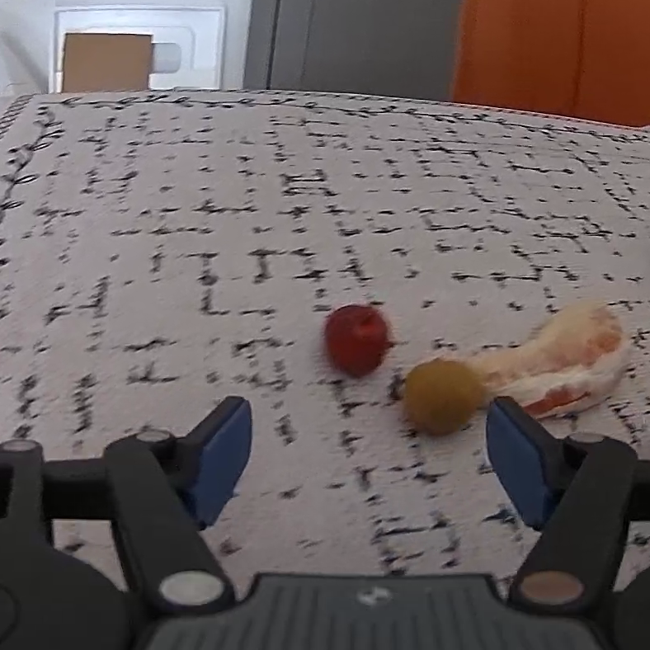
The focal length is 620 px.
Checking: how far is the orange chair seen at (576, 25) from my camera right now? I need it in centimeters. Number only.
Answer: 77.8
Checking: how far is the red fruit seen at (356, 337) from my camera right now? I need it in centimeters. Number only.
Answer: 21.0
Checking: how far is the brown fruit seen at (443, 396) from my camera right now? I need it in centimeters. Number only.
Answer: 20.1
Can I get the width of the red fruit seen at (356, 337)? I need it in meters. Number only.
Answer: 0.024
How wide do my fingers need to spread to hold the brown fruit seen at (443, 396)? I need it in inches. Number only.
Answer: 1.1
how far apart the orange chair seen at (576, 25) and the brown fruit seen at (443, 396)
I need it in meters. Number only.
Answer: 0.736
